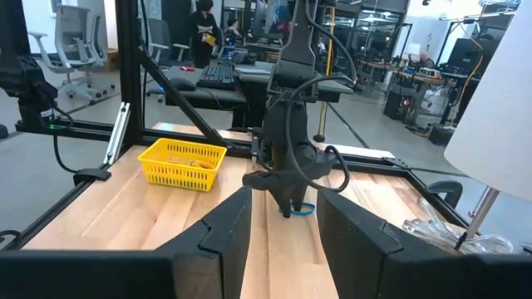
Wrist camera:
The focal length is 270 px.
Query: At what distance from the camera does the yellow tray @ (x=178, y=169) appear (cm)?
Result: 51.3
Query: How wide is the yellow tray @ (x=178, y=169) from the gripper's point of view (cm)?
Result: 15.4
